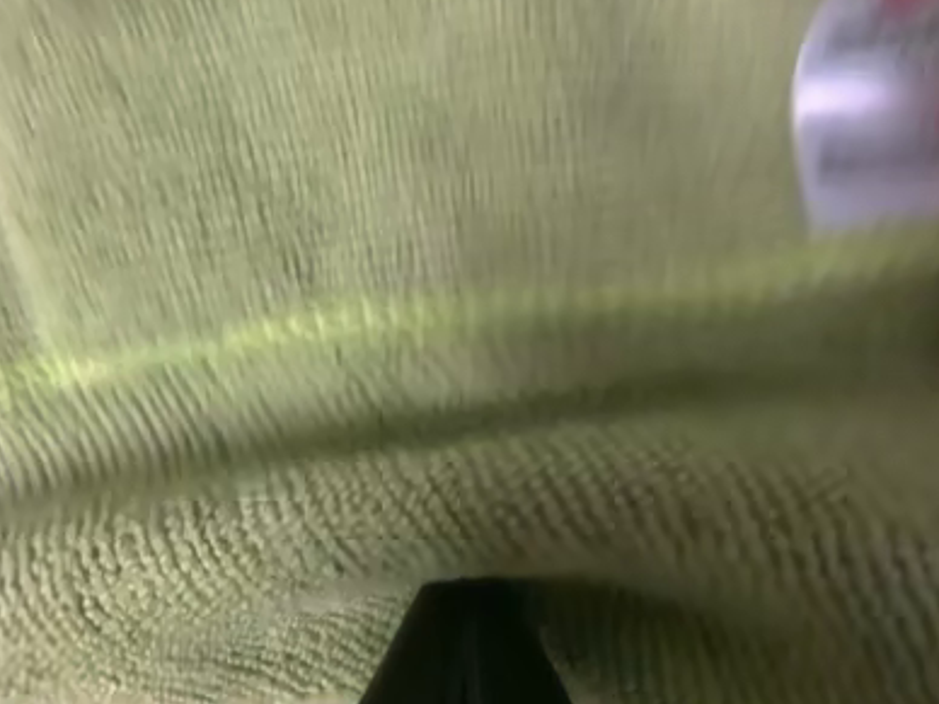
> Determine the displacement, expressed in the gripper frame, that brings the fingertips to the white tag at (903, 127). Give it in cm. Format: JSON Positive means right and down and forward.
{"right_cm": 4.8, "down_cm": -5.8, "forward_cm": 1.5}
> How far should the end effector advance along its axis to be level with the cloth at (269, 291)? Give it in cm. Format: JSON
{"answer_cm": 2.1}
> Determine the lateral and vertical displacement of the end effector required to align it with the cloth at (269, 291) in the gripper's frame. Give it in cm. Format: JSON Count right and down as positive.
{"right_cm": -2.3, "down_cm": -3.7}
